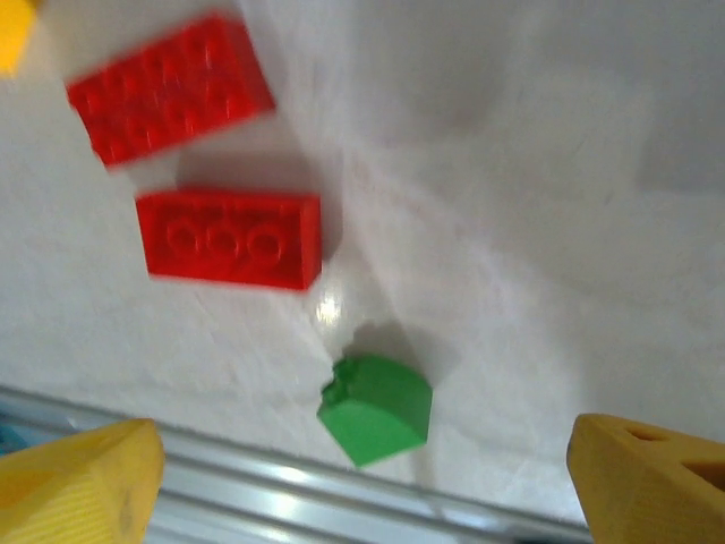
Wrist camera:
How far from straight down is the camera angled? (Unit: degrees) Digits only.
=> 25
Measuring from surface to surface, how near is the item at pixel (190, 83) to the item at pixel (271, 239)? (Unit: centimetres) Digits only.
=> 1.2
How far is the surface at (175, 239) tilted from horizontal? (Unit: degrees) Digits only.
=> 12
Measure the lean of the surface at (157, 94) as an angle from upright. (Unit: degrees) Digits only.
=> 89
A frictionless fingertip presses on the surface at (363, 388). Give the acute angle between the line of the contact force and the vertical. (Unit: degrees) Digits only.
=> 87
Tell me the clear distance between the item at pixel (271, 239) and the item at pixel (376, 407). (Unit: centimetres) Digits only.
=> 3.7
